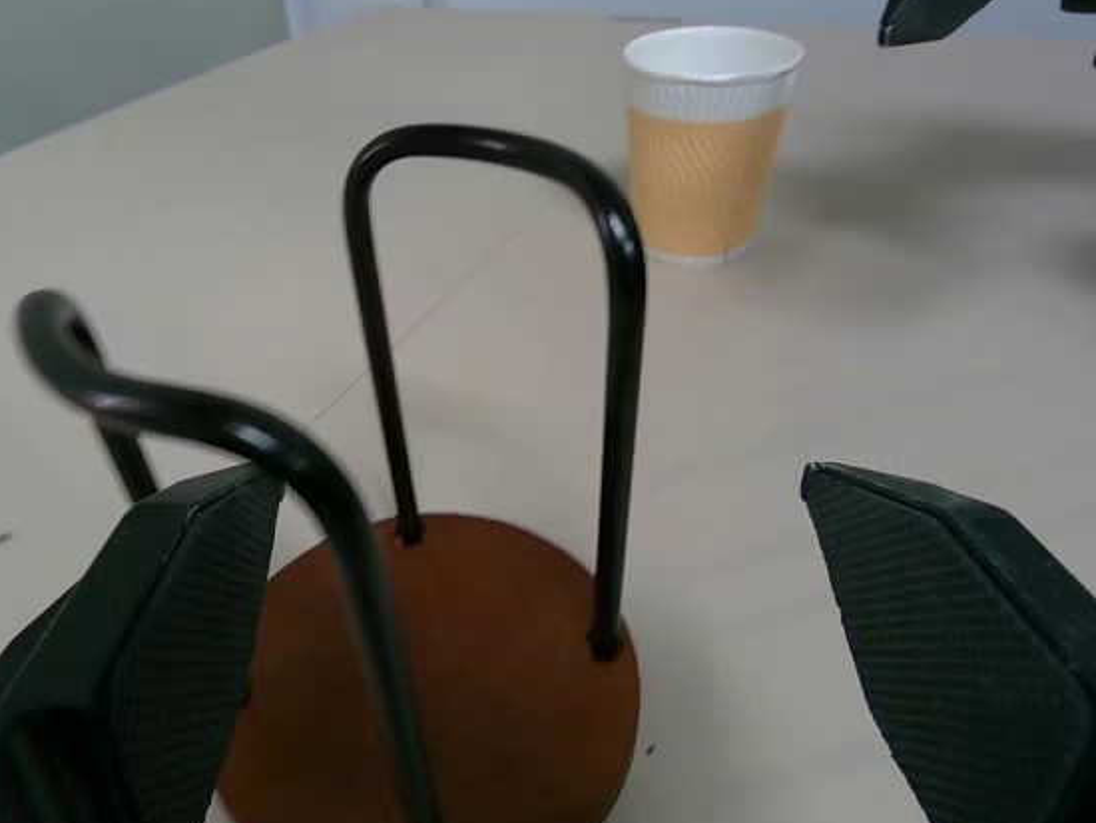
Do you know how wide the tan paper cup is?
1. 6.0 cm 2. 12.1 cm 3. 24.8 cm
1
